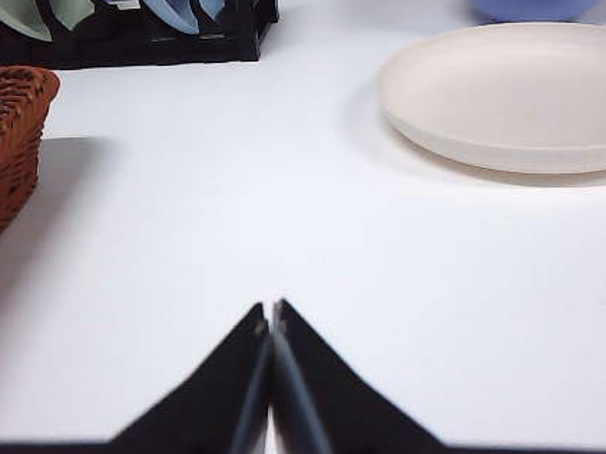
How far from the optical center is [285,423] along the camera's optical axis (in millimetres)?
109

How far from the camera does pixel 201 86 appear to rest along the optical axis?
0.532 meters

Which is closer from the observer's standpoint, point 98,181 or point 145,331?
point 145,331

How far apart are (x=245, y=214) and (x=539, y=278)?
0.158 metres

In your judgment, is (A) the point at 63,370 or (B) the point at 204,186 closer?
(A) the point at 63,370

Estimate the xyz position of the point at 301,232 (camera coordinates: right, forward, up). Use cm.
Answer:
(-0.1, 34.7, -0.3)

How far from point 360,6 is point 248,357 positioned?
0.623 m

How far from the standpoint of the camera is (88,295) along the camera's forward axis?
320 millimetres

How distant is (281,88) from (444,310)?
279 millimetres

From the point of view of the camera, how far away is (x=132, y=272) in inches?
13.04

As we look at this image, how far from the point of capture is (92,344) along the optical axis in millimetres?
292

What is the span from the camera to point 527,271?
306 millimetres

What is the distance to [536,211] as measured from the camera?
34.3 cm

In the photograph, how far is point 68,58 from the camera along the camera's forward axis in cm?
59.2

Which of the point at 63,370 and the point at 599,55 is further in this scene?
the point at 599,55

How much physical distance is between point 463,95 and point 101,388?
0.312 meters

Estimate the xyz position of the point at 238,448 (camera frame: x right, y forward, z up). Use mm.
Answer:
(-9, 87, -30)

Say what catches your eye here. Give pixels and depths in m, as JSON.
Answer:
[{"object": "cream plate", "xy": [547, 96], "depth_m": 0.439}]
